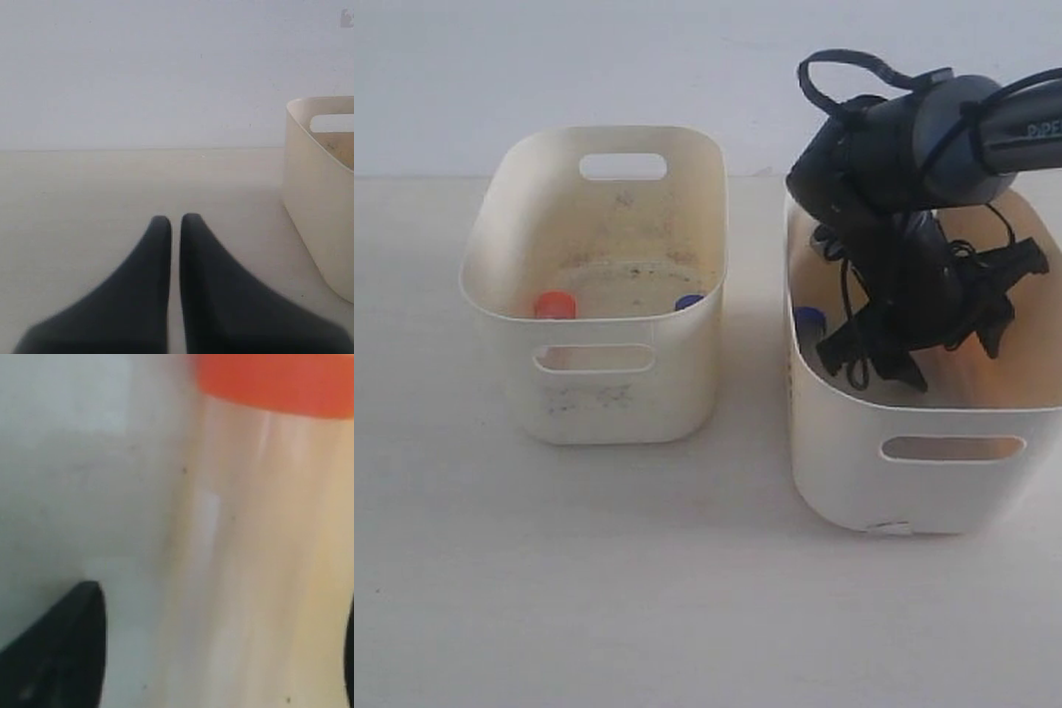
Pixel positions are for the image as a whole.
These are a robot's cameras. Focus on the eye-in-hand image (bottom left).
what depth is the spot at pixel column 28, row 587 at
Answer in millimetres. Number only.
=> 127
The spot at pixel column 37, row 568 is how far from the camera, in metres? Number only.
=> 0.127
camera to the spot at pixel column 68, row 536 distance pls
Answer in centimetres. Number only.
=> 12.7
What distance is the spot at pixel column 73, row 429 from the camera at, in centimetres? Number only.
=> 12.1
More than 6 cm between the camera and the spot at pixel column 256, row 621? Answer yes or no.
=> Yes
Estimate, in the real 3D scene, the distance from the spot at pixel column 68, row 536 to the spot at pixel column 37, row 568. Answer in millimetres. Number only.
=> 9
